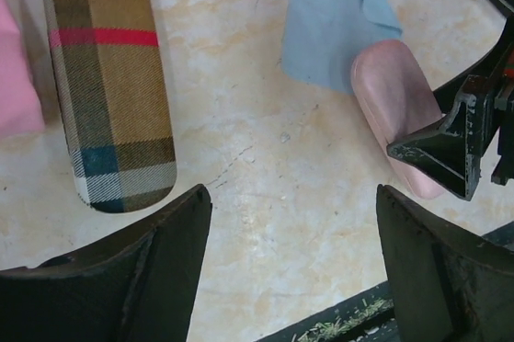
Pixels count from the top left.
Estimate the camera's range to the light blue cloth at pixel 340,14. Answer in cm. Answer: 34.5 cm
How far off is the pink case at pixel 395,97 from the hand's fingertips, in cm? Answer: 18.6 cm
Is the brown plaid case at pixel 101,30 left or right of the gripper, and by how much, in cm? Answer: 11.3 cm left
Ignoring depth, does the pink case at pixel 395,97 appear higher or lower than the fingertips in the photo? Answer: higher
